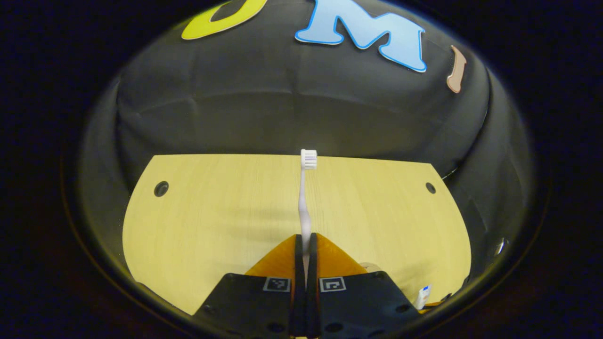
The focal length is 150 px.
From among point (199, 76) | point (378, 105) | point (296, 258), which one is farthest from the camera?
point (378, 105)

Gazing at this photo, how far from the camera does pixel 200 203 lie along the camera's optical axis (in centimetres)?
30.7

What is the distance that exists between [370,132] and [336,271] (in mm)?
432

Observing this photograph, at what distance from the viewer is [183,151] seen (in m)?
0.41

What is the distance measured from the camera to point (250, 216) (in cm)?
30.8

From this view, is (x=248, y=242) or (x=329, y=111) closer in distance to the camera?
(x=248, y=242)

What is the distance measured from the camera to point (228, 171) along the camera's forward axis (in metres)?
0.39

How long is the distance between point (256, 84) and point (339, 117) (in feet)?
0.77

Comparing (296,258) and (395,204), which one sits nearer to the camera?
(296,258)

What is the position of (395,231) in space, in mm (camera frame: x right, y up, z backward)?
(249, -182, -305)

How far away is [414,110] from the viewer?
0.33 metres

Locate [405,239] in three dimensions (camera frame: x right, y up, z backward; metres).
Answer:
(0.278, -0.208, -0.286)

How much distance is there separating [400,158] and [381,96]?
325mm

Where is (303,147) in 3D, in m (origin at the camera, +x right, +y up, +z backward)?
(0.006, 0.081, -0.440)

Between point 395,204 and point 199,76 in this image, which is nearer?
point 199,76

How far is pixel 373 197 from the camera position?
15.00 inches

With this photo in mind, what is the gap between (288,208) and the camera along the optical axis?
0.34 metres

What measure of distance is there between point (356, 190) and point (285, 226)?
0.22 meters

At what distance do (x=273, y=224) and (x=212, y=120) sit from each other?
35.5cm

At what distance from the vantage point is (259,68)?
0.818ft

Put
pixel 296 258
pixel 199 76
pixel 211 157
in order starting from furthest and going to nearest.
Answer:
pixel 211 157 → pixel 199 76 → pixel 296 258

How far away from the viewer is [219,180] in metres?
0.36

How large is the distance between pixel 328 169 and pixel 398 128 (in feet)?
0.92
